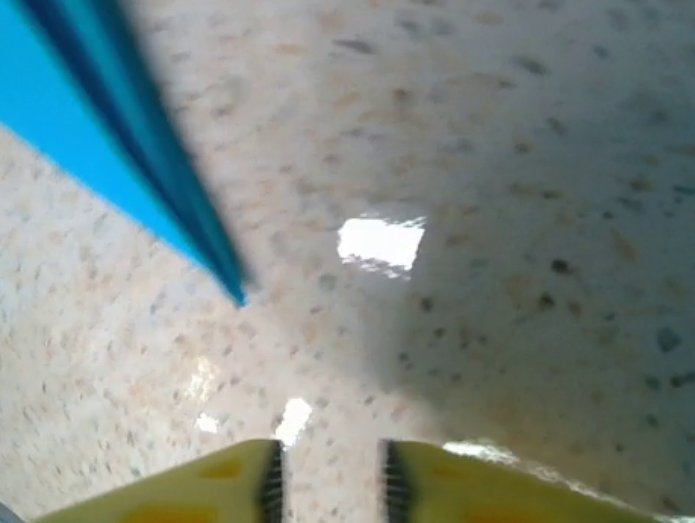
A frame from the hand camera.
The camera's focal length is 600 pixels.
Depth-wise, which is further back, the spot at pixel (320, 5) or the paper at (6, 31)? the paper at (6, 31)
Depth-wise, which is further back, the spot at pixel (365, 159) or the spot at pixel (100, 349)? the spot at pixel (100, 349)
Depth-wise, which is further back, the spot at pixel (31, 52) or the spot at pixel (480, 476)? the spot at pixel (31, 52)
